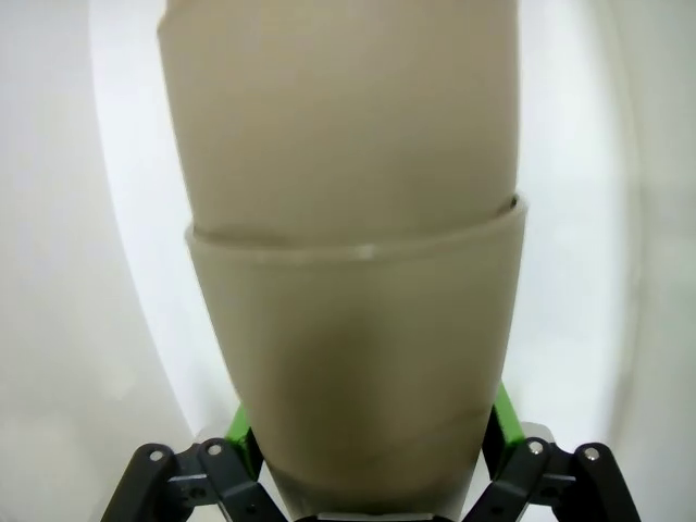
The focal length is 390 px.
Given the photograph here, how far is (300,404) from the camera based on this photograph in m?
0.076

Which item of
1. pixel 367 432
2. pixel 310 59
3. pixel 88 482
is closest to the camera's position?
pixel 310 59

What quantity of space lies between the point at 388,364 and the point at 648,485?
0.981 feet

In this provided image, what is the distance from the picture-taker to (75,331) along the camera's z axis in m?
0.217

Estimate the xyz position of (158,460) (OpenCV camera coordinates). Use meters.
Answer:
(-0.048, 0.047, 0.084)

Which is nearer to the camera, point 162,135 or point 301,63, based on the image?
point 301,63

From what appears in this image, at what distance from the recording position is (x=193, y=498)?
0.287 ft

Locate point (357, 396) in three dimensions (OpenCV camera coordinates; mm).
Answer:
(2, 23, 73)

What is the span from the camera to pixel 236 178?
0.197 ft

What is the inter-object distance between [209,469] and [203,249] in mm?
58

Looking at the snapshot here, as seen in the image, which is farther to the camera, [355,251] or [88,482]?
[88,482]

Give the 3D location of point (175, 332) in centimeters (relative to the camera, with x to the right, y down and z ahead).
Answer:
(-10.3, 3.4, 21.7)

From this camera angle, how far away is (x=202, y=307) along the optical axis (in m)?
0.219

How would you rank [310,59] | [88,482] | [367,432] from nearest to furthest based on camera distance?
[310,59]
[367,432]
[88,482]

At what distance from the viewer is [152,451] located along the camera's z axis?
0.286 feet

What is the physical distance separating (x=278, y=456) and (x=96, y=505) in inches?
9.10

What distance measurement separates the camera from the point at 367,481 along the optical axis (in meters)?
0.085

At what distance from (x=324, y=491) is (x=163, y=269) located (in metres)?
0.180

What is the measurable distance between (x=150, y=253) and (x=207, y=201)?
185mm

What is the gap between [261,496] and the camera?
8.0 centimetres

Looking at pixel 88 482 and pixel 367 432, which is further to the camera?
pixel 88 482

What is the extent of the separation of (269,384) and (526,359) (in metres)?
0.188

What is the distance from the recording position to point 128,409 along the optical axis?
212 millimetres
